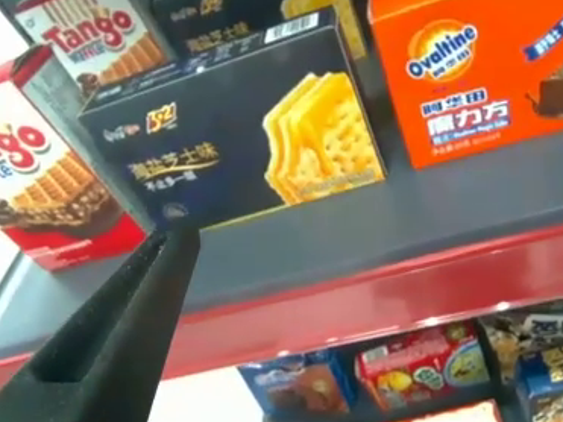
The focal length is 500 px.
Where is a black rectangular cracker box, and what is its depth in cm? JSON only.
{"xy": [232, 132], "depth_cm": 29.7}
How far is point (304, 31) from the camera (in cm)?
26.1
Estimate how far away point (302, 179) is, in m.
0.33
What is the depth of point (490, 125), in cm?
30.3
